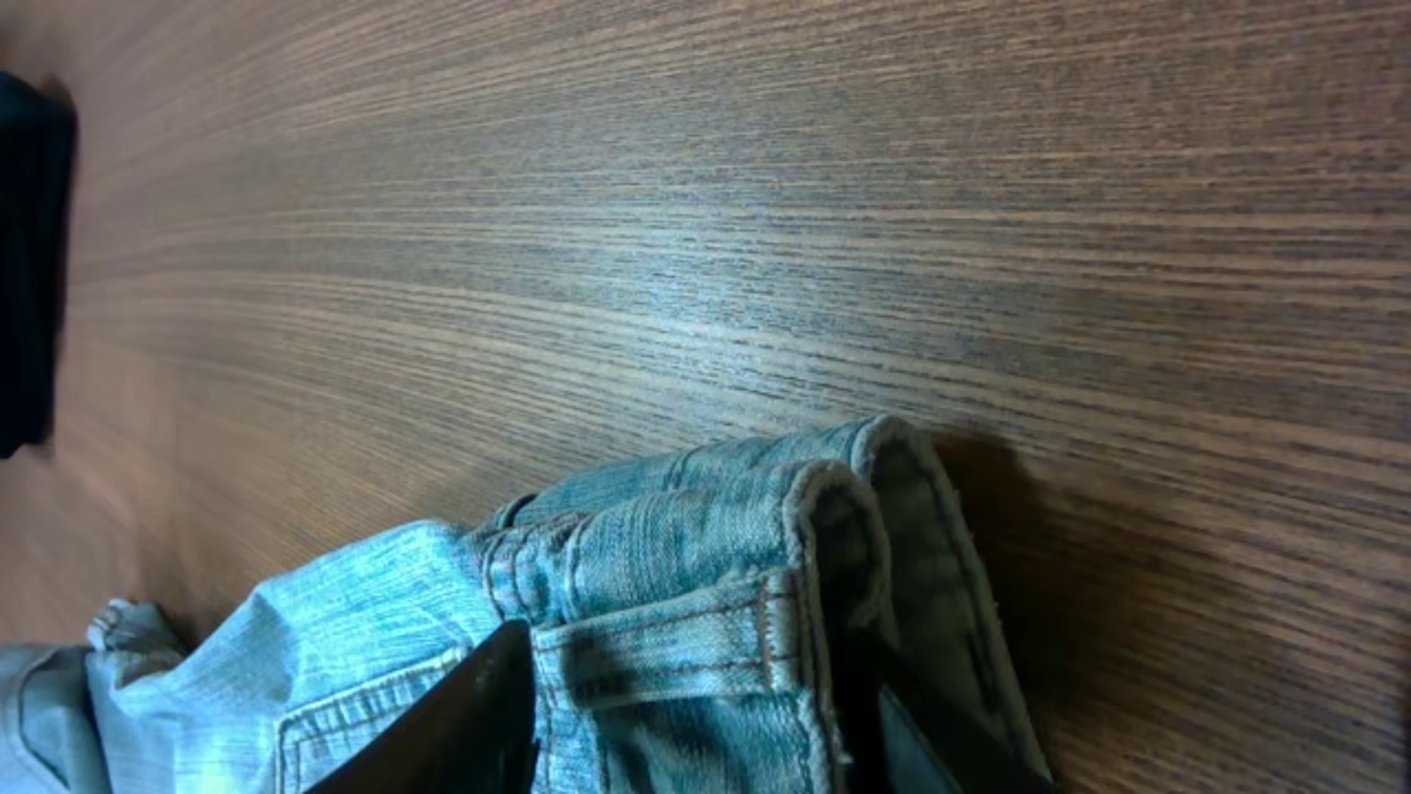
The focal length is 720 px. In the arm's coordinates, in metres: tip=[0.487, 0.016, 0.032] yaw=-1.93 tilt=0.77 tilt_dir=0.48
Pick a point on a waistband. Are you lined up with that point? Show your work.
Waistband: at (728, 550)
Going straight down, the gripper lands at: (697, 657)
Offset right in the image ≈ 0.010 m
Offset up in the image ≈ 0.017 m
Image right, in the arm's axes = (cos(yaw), sin(yaw)) = (cos(-1.93), sin(-1.93)) = (-0.352, -0.936)
Image up, in the arm's axes = (-sin(yaw), cos(yaw)) = (0.936, -0.352)
Move = offset right * image right + offset up * image up = 0.010 * (-0.352, -0.936) + 0.017 * (0.936, -0.352) = (0.012, -0.015) m
Goal = tip + move = (0.487, 0.016) + (0.012, -0.015) = (0.499, 0.001) m
Distance to move = sqrt(0.012^2 + (-0.015)^2) = 0.019 m
Lined up (within 0.02 m)? 0.019 < 0.02, so yes
